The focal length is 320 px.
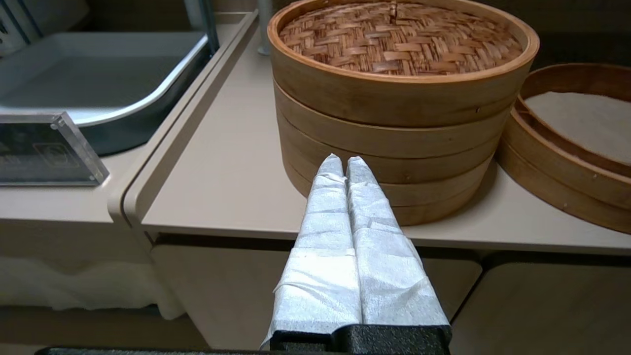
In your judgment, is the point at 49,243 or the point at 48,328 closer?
the point at 49,243

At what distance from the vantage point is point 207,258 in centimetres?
38.0

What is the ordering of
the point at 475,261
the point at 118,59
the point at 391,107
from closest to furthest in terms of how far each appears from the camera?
the point at 391,107
the point at 475,261
the point at 118,59

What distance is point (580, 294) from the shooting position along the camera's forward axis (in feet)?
1.219

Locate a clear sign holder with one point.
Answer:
[44, 152]

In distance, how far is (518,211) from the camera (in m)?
0.346

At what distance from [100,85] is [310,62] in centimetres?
50.0

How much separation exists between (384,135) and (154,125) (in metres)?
0.340

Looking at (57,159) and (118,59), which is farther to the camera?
(118,59)

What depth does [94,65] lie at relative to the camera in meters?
0.615

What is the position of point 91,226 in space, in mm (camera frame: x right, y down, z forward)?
(-257, 49, 363)

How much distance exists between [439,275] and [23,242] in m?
0.513

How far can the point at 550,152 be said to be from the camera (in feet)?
1.072

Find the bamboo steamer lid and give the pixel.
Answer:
(399,37)

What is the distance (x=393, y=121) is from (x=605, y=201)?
241 millimetres

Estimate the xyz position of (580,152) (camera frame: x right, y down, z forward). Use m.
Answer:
(0.259, -0.030, 0.312)

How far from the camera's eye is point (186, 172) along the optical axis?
0.396 m

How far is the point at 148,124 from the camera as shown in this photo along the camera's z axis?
1.448 ft

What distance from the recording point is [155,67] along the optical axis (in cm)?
60.4
